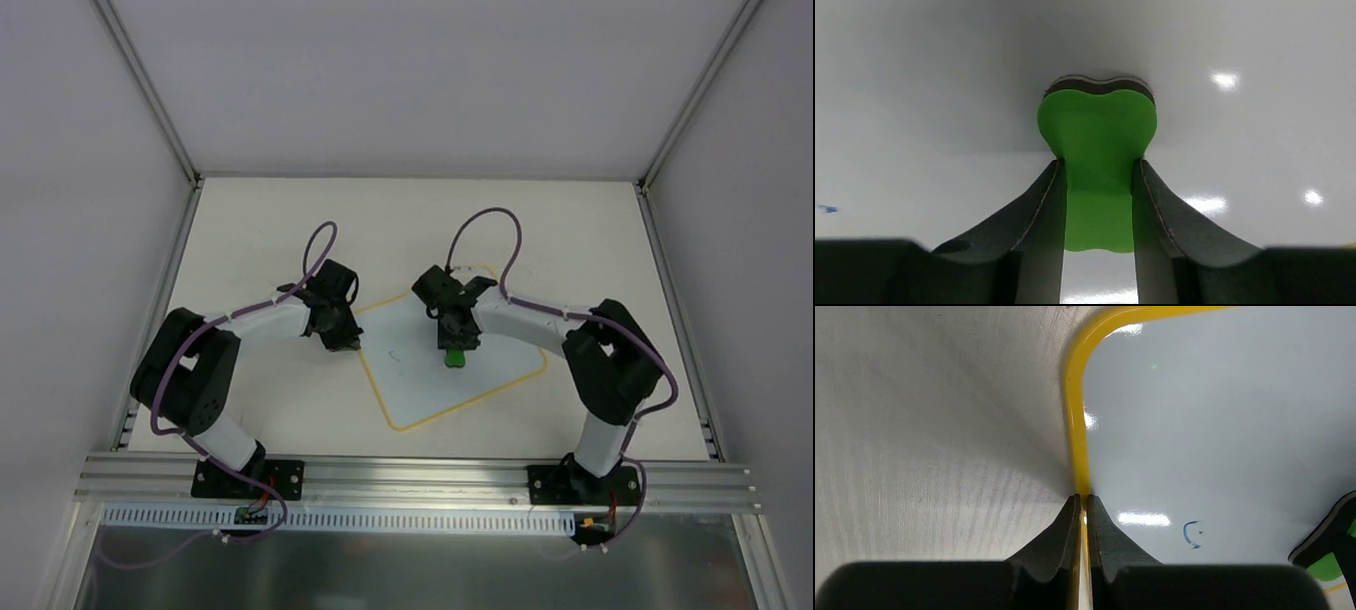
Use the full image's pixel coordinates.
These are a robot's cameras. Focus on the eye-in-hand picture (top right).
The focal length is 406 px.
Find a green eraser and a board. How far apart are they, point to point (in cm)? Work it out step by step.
Green eraser: pixel (1099, 129), depth ≈ 14.2 cm
Board: pixel (925, 25), depth ≈ 14.2 cm
Difference across the image ≈ 7.2 cm
Depth difference = 14.2 - 14.2 = 0.0 cm
Total distance = √(difference across the image² + depth difference²) = √(7.2² + 0.0²) = 7.2 cm
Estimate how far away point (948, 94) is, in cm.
15.4
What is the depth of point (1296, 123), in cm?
17.0
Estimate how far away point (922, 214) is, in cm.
18.0
